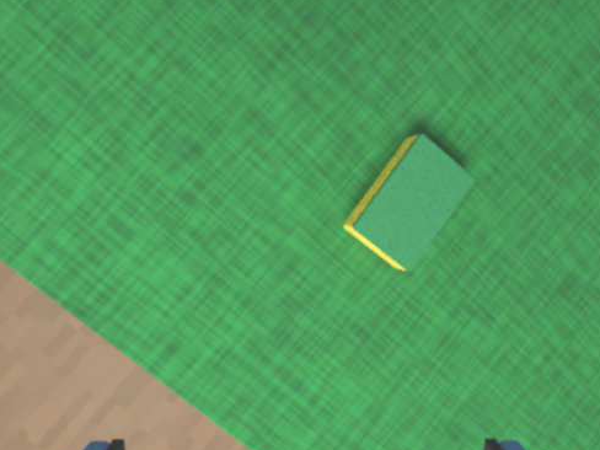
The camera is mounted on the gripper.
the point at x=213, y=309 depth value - 39 cm.
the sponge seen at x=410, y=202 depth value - 38 cm.
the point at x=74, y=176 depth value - 37 cm.
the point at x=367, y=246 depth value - 41 cm.
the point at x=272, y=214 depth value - 39 cm.
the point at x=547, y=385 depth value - 44 cm.
